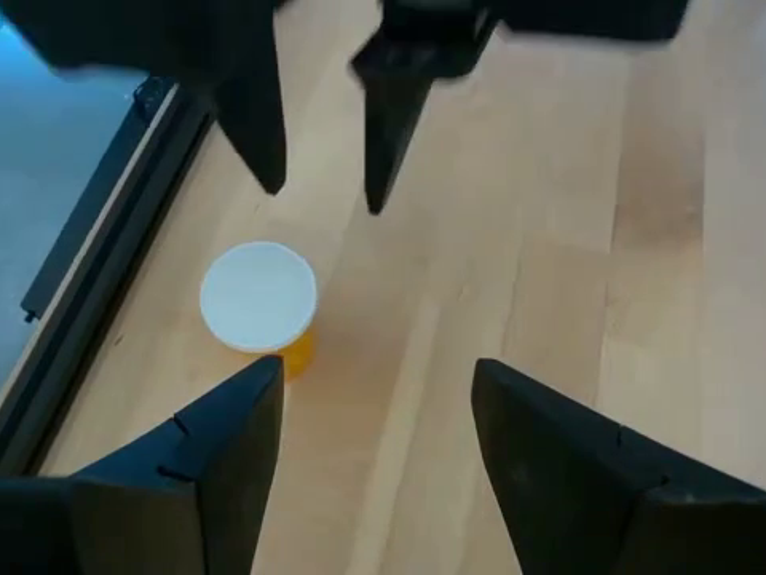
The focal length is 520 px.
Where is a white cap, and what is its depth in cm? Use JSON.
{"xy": [259, 288], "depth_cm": 19.8}
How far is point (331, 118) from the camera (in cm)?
31.7
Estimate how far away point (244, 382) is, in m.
0.09
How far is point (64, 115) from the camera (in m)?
1.48
